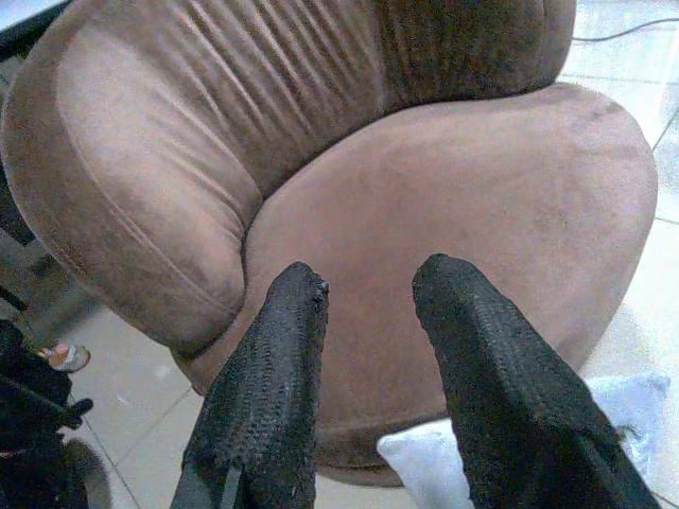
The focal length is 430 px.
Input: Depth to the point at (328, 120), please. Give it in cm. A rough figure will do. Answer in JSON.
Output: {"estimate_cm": 79}
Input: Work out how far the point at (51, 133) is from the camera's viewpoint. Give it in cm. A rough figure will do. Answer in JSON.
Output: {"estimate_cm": 49}
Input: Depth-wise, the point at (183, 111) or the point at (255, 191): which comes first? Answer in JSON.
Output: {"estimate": "point at (183, 111)"}
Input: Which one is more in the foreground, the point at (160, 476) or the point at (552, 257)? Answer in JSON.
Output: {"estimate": "point at (552, 257)"}
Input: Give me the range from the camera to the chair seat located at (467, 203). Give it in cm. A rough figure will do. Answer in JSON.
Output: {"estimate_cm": 57}
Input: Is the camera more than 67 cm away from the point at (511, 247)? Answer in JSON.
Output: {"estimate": false}
